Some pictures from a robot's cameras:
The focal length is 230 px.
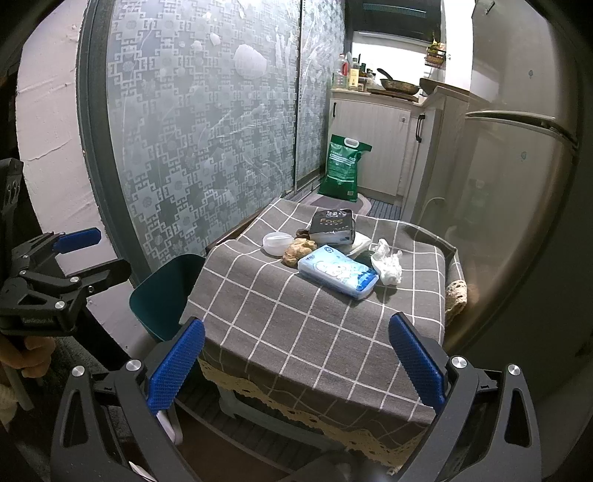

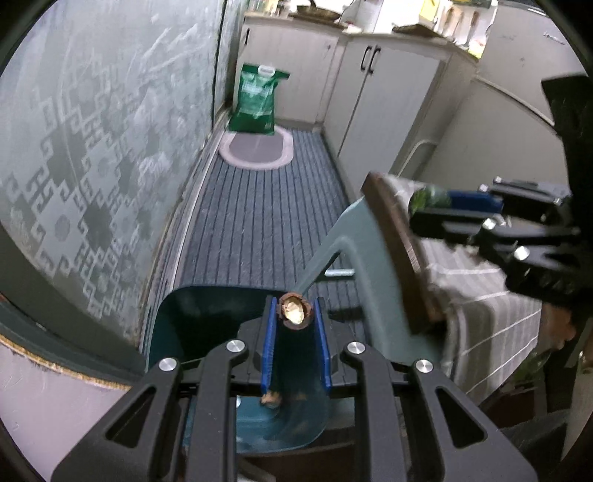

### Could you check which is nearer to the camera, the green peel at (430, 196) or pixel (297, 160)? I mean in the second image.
The green peel at (430, 196)

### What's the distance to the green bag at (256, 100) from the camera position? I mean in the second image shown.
41.6 in

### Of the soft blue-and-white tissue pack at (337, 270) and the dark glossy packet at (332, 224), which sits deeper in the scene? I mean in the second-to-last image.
The dark glossy packet

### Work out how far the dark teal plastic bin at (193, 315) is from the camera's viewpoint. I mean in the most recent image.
13.1 in

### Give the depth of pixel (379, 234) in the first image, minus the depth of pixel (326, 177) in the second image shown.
-28.7 in

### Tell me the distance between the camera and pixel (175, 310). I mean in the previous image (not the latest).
21.7 in

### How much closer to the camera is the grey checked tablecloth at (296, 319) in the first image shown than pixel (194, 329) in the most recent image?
6.0 in

